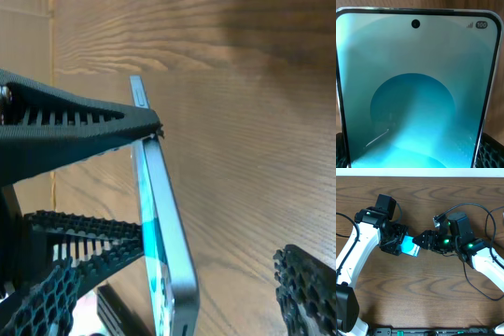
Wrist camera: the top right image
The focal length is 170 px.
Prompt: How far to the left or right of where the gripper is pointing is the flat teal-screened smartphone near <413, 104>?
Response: Right: 0.3 centimetres.

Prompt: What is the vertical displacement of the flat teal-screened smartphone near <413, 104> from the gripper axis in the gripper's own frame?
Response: Up: 2.7 centimetres.

